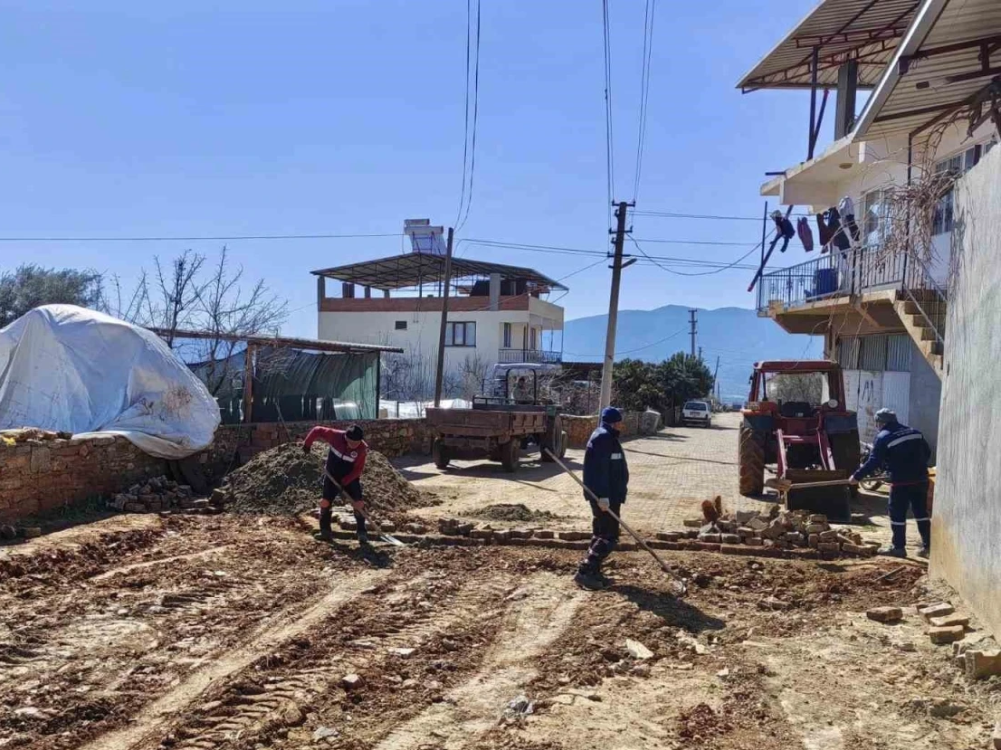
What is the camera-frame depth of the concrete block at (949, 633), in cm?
580.9
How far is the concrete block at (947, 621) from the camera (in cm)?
597.7
